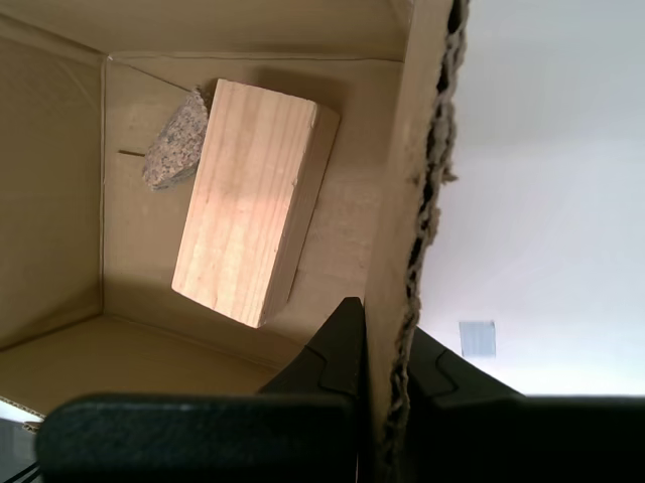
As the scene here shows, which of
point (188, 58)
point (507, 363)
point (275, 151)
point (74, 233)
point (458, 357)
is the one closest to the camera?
point (458, 357)

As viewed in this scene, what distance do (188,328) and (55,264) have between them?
100 millimetres

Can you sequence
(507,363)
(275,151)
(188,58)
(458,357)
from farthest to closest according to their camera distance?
1. (188,58)
2. (507,363)
3. (275,151)
4. (458,357)

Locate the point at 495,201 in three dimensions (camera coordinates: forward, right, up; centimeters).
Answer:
(21.0, 9.0, 2.3)

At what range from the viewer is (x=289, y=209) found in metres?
0.204

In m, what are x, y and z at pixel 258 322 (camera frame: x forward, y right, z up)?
(0.215, -0.038, -0.043)

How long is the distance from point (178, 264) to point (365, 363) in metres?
0.177

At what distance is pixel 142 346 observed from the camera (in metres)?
0.268

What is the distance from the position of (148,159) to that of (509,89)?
0.695 ft

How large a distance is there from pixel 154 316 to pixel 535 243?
26.1 cm

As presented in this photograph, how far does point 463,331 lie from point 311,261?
0.098 metres

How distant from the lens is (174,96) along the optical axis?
0.260 m

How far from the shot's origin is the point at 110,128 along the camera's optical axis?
0.282m

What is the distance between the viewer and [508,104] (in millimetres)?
201

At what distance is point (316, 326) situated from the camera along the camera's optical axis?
0.249 metres

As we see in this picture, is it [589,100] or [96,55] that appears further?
[96,55]

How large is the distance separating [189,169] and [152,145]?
0.030 meters

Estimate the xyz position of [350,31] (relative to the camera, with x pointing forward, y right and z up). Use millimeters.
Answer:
(182, 11, 99)

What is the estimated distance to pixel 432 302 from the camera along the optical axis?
0.231 metres

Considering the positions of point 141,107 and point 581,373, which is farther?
point 141,107

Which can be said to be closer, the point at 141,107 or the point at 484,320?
the point at 484,320

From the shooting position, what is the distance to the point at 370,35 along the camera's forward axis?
182 mm

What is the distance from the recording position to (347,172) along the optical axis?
0.227 meters
